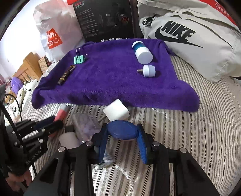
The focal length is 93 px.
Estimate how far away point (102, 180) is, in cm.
9.4
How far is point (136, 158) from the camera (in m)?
0.108
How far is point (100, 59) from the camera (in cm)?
24.4
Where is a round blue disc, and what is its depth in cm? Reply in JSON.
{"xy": [122, 129], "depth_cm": 10.3}
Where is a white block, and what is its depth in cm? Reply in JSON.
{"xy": [115, 111], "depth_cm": 12.5}
